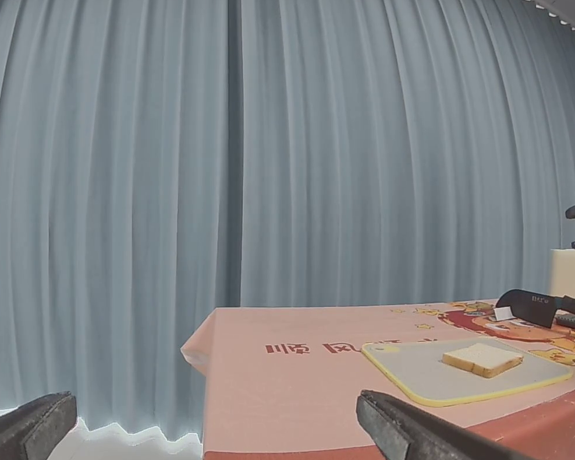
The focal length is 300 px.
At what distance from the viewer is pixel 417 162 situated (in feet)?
4.75

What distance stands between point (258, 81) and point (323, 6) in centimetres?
61.3

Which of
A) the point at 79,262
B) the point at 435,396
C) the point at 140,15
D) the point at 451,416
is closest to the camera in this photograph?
the point at 451,416

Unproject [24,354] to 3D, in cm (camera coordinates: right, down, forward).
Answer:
(-118.0, 58.6, 98.7)

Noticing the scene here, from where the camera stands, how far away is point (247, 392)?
29.4 cm

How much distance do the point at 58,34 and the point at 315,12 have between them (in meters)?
1.33

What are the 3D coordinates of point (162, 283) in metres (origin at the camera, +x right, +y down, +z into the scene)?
(-0.501, 0.219, 1.154)

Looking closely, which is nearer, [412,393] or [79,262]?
[412,393]

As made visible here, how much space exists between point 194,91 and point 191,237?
646 millimetres

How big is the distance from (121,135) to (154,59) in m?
0.41

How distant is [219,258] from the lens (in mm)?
1190

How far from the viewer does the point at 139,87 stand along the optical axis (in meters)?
1.17

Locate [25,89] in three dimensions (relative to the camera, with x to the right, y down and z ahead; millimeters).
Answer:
(-1218, -731, 1049)

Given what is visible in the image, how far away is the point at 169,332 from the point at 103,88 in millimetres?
1132

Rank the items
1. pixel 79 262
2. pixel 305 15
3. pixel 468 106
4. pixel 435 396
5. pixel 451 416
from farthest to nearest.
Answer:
1. pixel 468 106
2. pixel 305 15
3. pixel 79 262
4. pixel 435 396
5. pixel 451 416

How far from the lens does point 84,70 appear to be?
1132 mm

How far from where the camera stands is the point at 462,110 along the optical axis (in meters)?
1.54

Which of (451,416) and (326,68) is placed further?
(326,68)

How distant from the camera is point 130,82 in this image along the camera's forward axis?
116.7 centimetres

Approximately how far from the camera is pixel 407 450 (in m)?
0.07

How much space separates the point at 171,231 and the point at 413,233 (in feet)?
3.53

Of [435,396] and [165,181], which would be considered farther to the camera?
[165,181]

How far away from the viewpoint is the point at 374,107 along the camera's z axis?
4.625 ft
